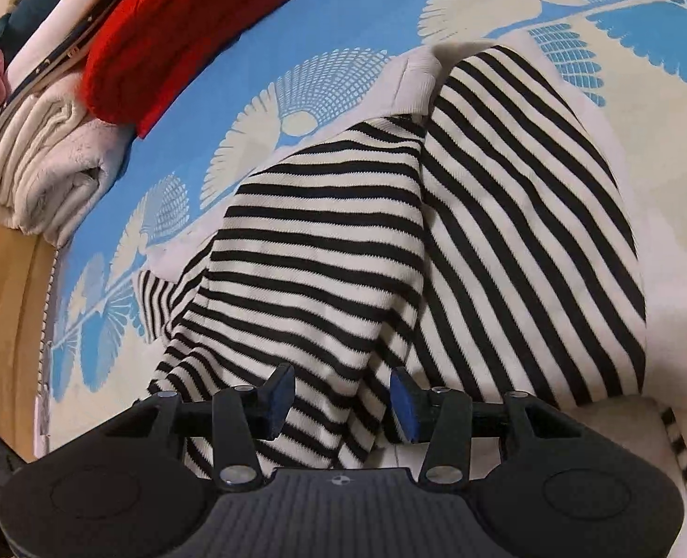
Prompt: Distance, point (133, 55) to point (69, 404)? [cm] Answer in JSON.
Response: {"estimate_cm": 70.9}

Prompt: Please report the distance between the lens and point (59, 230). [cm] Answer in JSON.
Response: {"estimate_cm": 80.0}

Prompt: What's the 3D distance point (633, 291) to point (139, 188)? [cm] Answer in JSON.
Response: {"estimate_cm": 68.5}

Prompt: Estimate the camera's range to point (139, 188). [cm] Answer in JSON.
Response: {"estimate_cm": 54.7}

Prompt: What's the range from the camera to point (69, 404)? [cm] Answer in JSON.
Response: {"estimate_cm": 52.4}

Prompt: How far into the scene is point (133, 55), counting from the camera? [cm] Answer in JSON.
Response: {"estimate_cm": 47.2}

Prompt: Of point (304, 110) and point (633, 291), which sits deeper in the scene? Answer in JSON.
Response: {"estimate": "point (304, 110)"}

